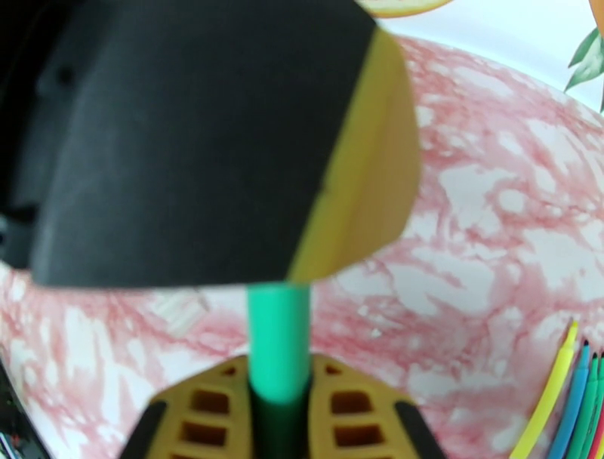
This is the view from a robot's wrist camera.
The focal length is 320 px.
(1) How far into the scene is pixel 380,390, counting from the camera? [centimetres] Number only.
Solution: 6.4
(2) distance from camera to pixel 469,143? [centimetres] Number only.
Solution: 26.2
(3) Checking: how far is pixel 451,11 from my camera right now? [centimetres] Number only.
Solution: 31.7
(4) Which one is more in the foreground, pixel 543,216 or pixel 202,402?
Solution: pixel 202,402
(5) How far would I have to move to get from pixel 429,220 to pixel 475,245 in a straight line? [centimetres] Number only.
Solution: 4.5
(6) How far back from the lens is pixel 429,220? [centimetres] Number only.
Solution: 23.6
